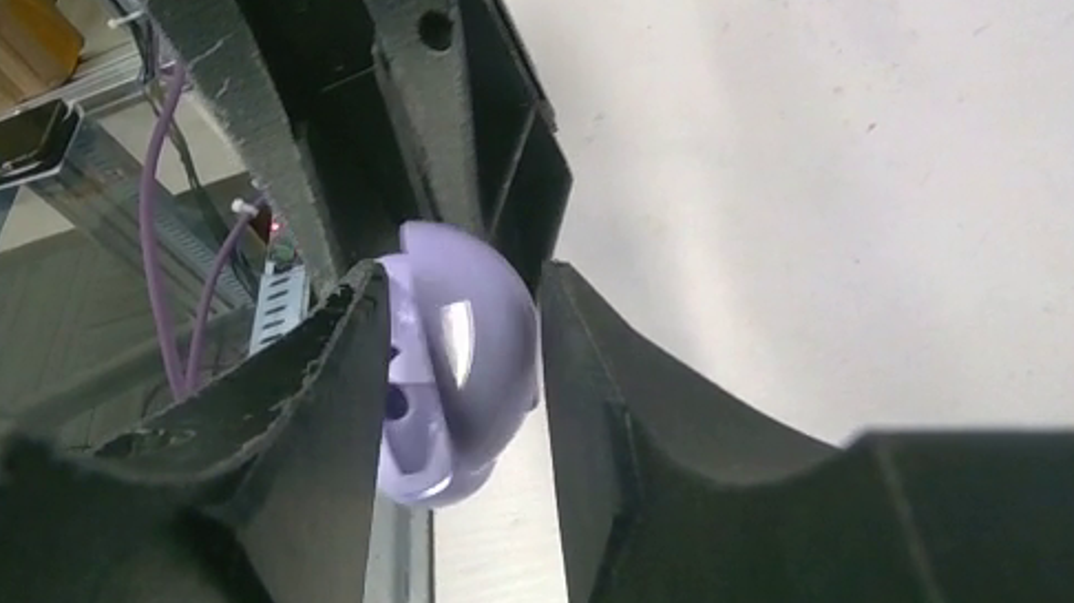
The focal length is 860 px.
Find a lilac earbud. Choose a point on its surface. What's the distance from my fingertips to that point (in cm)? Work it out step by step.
Where the fingertips would meet: pixel (465, 278), depth ≈ 14.9 cm
Lilac earbud: pixel (462, 367), depth ≈ 14.3 cm
Ahead = object depth - fingertip depth = 14.3 - 14.9 = -0.6 cm
Right of the fingertips ≈ 0.0 cm
Down from the fingertips ≈ 1.4 cm
Distance = √(ahead² + right² + down²) = √((-0.6)² + 0.0² + 1.4²) = 1.5 cm
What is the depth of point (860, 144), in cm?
47.7
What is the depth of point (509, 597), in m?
0.40
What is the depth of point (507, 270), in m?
0.15
